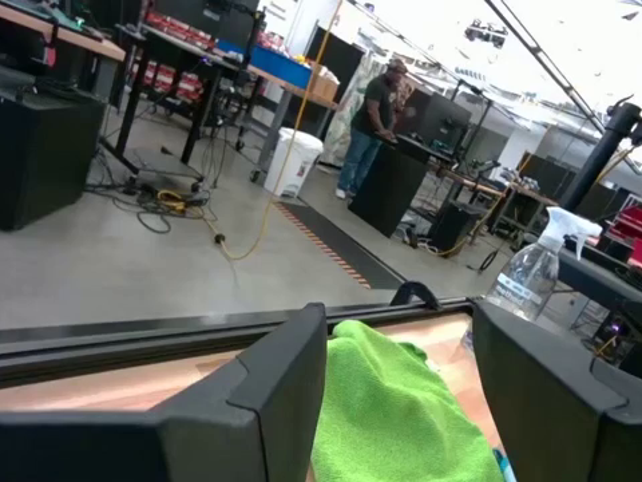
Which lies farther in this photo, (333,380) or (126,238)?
(126,238)

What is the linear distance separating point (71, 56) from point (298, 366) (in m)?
2.855

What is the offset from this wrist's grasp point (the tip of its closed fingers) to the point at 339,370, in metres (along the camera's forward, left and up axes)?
(0.295, 0.003, -0.100)

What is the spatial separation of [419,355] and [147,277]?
70.68 inches

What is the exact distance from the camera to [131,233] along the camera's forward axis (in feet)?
7.906

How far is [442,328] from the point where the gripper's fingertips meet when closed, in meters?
0.613

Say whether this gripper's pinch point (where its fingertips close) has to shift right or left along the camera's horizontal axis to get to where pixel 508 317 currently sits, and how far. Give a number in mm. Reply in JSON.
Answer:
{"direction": "right", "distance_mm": 21}

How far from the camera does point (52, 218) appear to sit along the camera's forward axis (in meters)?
2.239

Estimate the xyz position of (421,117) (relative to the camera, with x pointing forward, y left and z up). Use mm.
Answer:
(4298, -1023, 1246)

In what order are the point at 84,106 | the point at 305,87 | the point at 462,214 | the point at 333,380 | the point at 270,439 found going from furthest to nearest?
the point at 462,214 → the point at 305,87 → the point at 84,106 → the point at 333,380 → the point at 270,439

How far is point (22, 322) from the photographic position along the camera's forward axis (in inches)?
61.25

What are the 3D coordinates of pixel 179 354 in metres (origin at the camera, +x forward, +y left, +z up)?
(0.398, 0.125, -0.101)

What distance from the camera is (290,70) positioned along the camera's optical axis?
11.811 feet

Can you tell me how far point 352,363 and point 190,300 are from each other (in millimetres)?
1777

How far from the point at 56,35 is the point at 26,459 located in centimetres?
264.0

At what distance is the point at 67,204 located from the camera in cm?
239.4

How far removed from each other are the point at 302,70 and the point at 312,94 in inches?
11.50

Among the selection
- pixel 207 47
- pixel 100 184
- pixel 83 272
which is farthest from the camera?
pixel 207 47

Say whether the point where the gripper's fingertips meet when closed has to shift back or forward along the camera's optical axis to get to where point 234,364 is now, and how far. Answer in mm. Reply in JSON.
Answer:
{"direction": "back", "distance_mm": 34}

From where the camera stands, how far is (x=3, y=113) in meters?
1.784

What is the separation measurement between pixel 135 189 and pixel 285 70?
1552 millimetres

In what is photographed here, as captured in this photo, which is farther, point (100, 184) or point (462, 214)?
point (462, 214)

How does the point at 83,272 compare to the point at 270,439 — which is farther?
the point at 83,272

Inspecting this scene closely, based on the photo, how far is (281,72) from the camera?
3594 millimetres

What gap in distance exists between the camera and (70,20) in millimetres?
2376

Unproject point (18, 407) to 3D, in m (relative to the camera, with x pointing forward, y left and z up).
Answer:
(0.298, 0.196, -0.108)

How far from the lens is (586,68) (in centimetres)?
457.7
